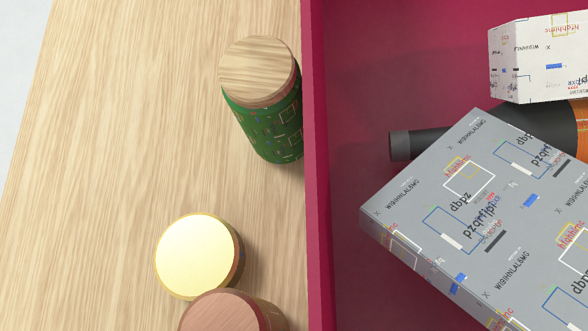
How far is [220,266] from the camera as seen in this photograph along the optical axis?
426 mm

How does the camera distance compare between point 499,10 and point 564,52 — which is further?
point 499,10

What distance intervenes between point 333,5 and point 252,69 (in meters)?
0.228

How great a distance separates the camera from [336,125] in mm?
495

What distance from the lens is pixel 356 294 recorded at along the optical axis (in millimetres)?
431

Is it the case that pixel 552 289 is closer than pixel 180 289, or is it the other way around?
pixel 552 289

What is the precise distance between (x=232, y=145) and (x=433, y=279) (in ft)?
0.895

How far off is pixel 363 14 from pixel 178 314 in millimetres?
391

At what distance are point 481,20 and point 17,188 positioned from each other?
564 millimetres

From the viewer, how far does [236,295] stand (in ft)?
1.080

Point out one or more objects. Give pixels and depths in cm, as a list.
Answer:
- can (199, 255): 43.3 cm
- jar (265, 96): 36.1 cm

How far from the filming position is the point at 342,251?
0.447 metres

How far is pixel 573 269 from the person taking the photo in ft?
0.958

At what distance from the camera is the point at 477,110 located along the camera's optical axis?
1.288 ft

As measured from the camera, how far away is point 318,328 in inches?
10.55

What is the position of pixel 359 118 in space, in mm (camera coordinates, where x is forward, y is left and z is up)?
(494, -71, 51)

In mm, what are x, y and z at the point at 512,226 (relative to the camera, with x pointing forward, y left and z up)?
(316, -151, -42)

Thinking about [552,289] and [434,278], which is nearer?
[552,289]
